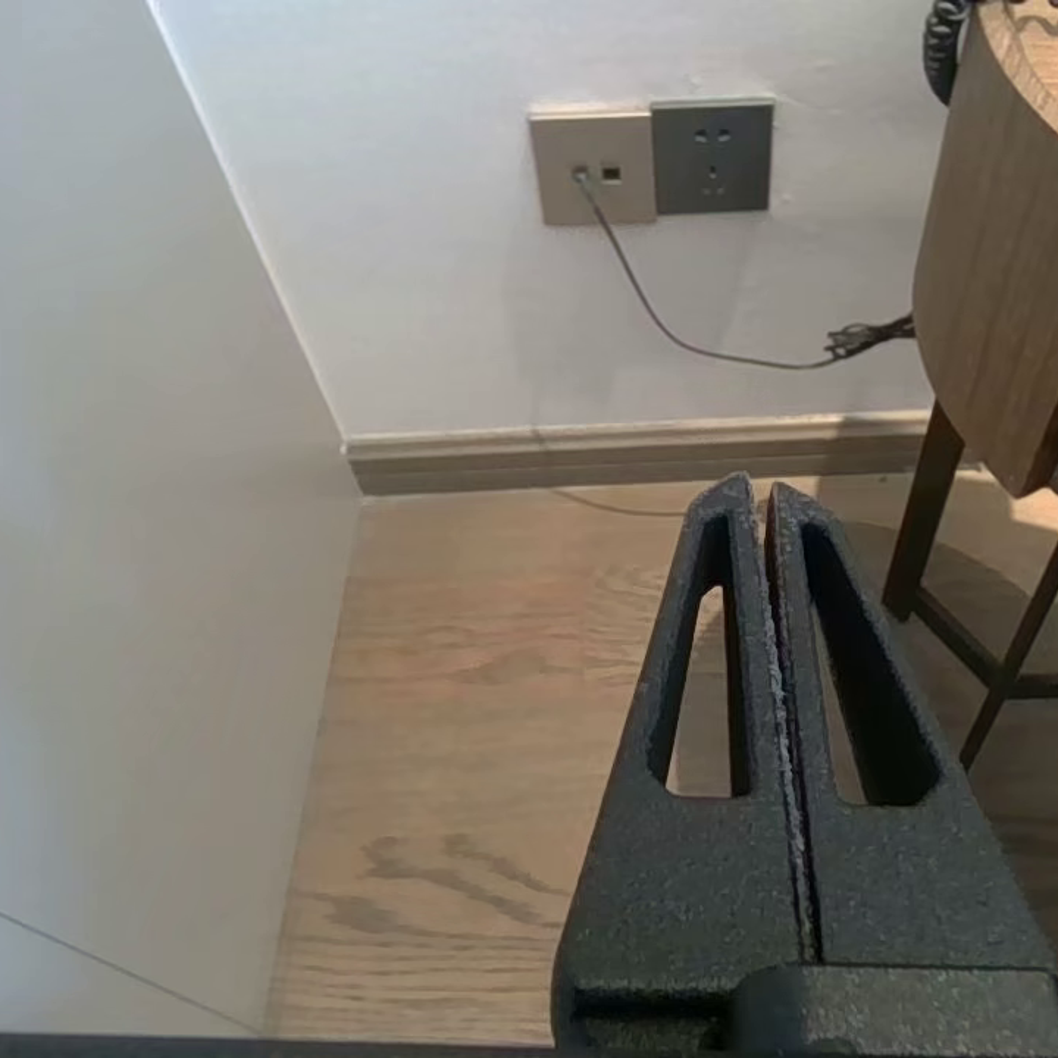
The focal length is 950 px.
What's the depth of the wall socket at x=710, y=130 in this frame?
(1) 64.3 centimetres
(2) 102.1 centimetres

(1) 64.3 centimetres

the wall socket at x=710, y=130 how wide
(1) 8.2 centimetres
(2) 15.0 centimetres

(1) 8.2 centimetres

